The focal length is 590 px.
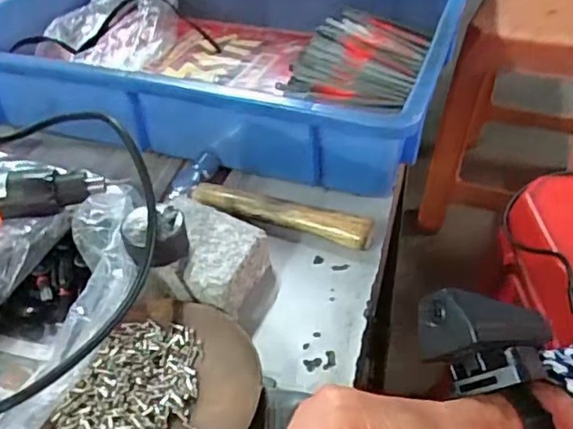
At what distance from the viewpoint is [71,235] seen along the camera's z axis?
1.230 feet

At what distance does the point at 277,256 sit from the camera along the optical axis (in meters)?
0.398

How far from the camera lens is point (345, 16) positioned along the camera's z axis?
609mm

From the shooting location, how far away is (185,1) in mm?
706

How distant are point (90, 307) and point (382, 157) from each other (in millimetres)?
218

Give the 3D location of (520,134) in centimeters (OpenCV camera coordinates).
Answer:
(58.0, -19.8, 147.0)

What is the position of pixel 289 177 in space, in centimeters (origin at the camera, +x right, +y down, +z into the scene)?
(0.2, -2.9, 46.8)

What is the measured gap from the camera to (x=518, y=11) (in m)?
1.112

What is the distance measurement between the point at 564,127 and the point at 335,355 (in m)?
1.366

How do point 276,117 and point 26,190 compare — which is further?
point 276,117

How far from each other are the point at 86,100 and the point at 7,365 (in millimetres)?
222

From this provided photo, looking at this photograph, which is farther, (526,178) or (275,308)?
(526,178)

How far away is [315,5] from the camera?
0.701m

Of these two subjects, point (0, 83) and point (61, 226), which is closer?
point (61, 226)

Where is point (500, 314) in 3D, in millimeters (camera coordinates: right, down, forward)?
(103, 48, 285)

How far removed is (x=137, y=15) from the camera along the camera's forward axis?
658 millimetres

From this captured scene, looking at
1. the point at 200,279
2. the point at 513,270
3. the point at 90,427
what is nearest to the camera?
the point at 90,427

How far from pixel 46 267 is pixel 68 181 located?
0.184ft

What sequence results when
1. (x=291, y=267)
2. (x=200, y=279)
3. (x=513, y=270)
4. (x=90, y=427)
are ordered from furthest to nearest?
(x=513, y=270)
(x=291, y=267)
(x=200, y=279)
(x=90, y=427)

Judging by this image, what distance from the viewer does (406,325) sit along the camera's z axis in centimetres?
122.2

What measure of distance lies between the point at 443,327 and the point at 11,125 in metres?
0.438

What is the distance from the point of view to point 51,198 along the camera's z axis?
0.369 m

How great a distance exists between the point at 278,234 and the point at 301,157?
64mm
